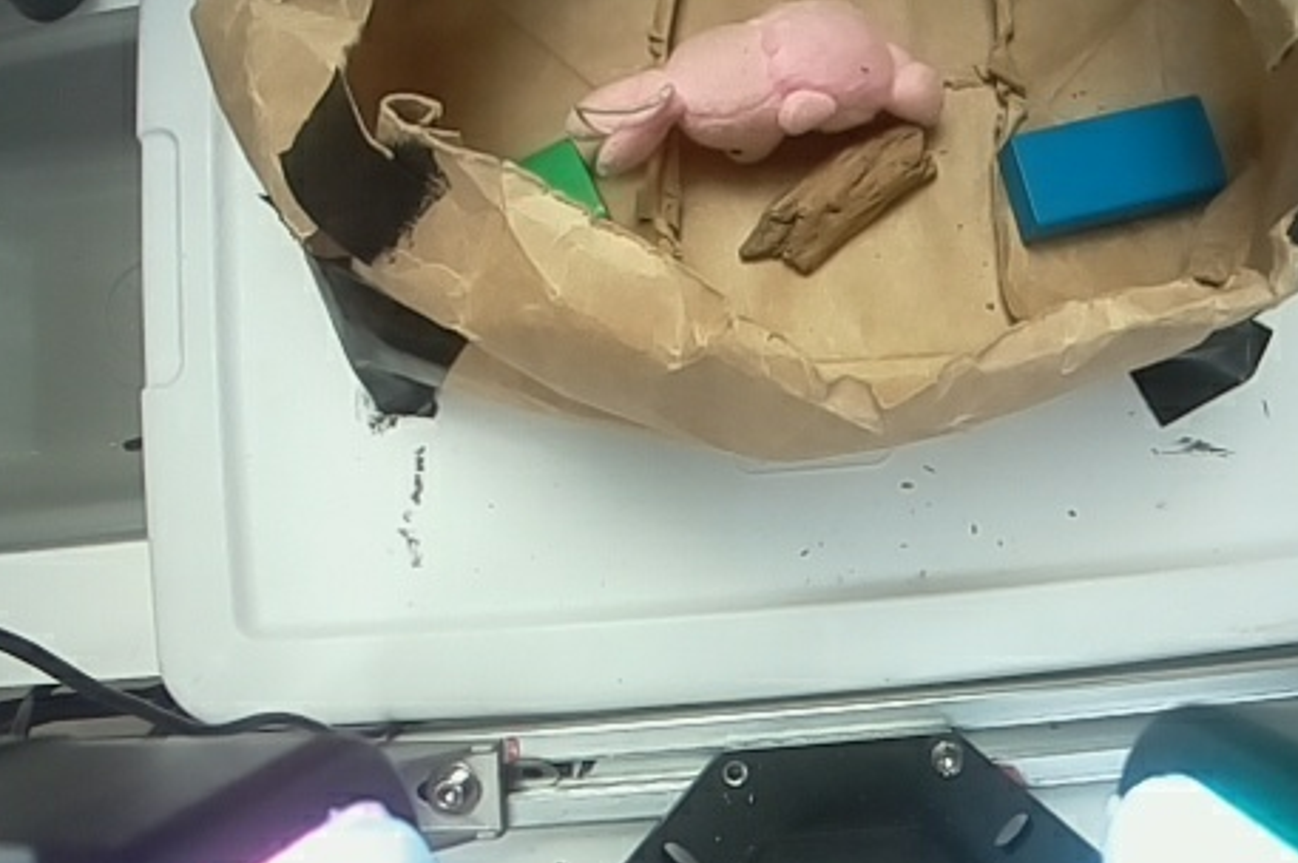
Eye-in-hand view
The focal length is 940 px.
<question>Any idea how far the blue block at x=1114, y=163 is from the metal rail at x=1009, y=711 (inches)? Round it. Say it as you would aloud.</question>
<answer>six inches</answer>
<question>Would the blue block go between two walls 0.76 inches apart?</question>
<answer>no</answer>
